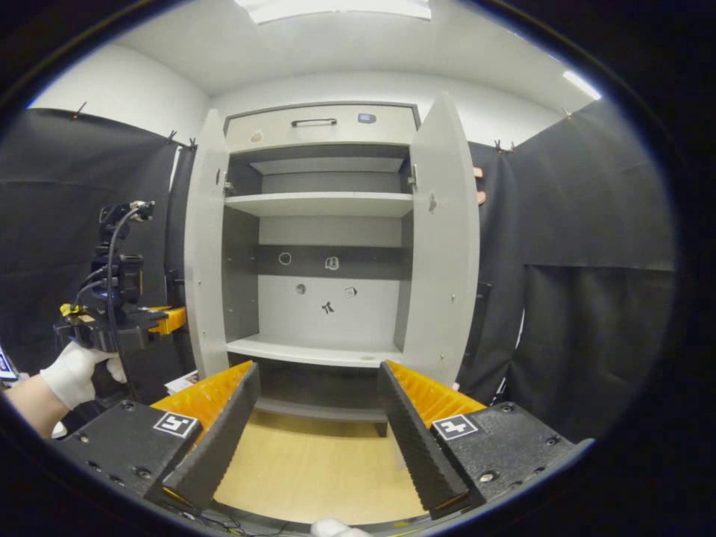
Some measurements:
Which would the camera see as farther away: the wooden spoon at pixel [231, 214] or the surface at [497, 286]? There isn't a wooden spoon in this view.
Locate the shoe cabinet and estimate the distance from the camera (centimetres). [318, 246], 75.6 cm
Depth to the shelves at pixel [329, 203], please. 52.2 cm
